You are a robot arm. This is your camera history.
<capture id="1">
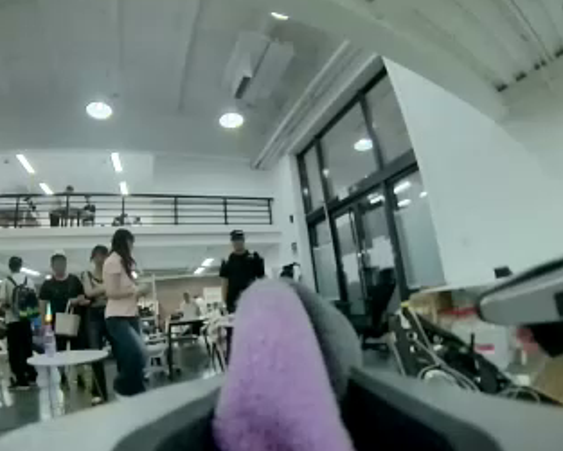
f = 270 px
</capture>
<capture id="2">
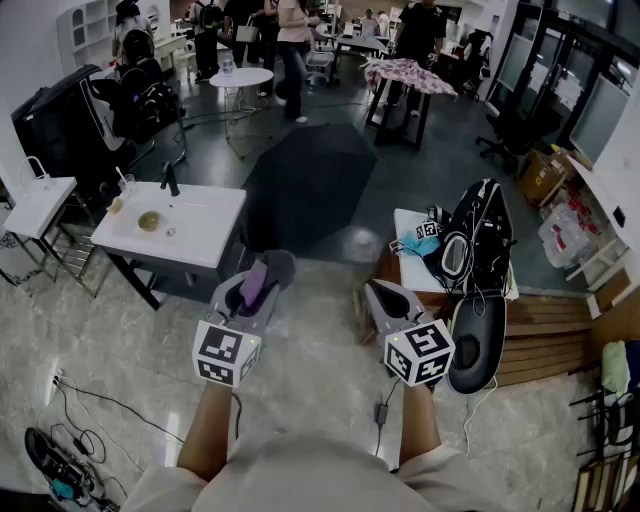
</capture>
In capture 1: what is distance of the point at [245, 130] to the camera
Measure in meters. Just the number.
7.40
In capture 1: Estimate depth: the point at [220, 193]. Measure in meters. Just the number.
7.09
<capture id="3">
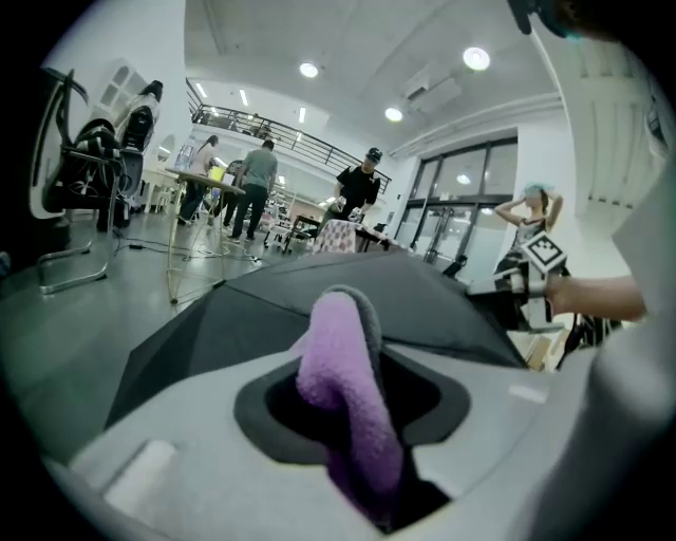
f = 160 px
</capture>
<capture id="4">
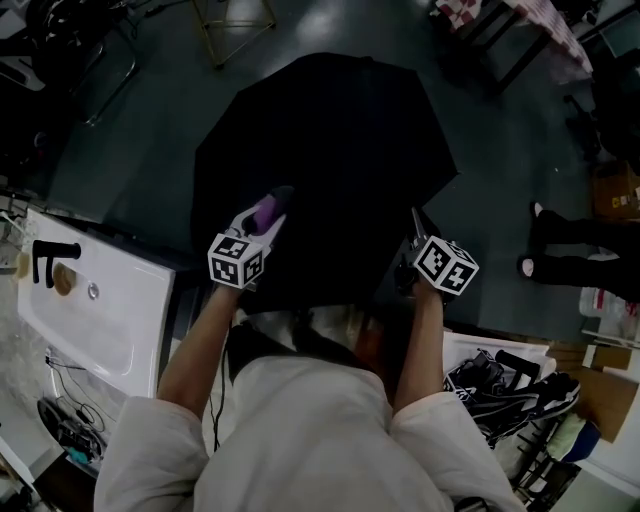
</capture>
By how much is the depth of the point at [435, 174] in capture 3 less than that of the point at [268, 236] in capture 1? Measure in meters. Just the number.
2.81
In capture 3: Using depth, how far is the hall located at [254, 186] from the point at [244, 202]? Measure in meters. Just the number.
0.29
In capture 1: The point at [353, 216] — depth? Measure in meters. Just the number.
5.10
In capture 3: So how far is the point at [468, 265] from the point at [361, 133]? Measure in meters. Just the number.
5.81
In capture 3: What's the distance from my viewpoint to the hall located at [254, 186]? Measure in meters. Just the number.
2.10
